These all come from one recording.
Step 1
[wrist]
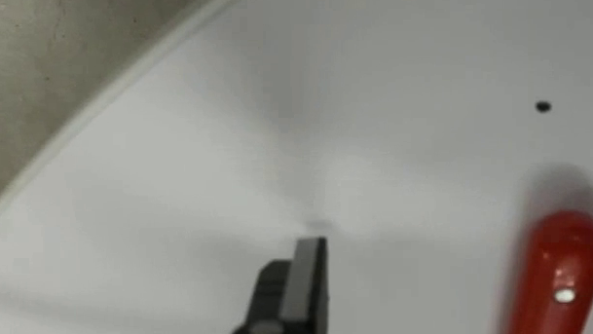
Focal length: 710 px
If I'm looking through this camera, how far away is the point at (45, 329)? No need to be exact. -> 19 cm.
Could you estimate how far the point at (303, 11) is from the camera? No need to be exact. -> 14 cm.
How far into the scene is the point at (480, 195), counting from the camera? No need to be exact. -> 16 cm.
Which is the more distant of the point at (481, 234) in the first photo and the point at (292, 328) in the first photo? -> The point at (481, 234) in the first photo.
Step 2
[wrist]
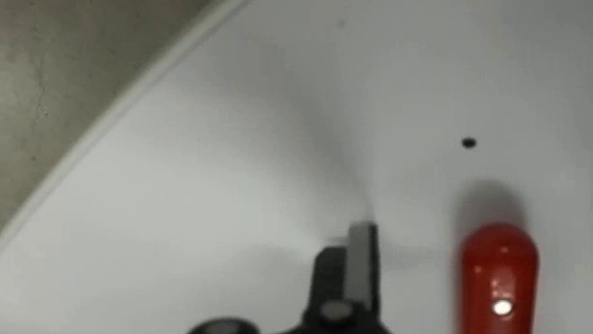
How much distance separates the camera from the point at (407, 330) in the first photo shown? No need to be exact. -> 18 cm.
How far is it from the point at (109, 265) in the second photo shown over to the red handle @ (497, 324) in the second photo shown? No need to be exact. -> 9 cm.
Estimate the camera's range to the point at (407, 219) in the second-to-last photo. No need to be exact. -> 16 cm.
